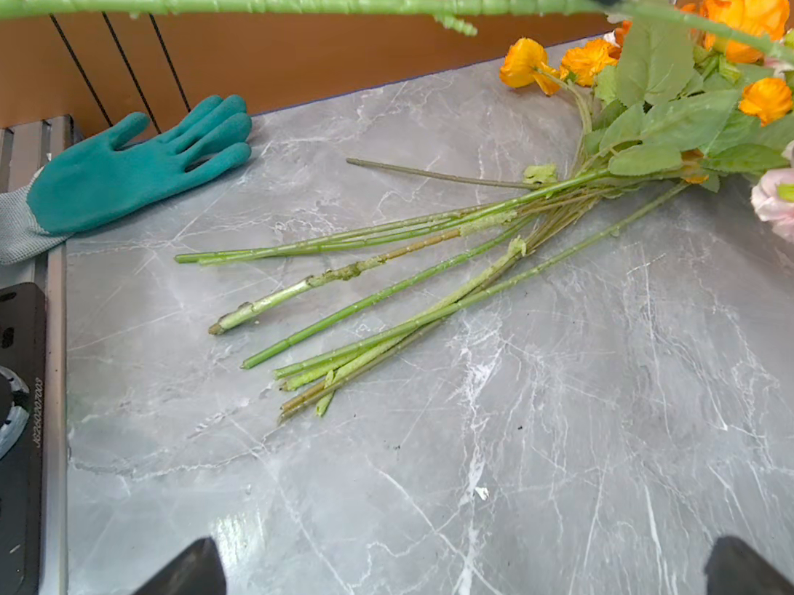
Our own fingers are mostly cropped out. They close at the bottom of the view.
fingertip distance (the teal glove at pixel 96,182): 446 millimetres
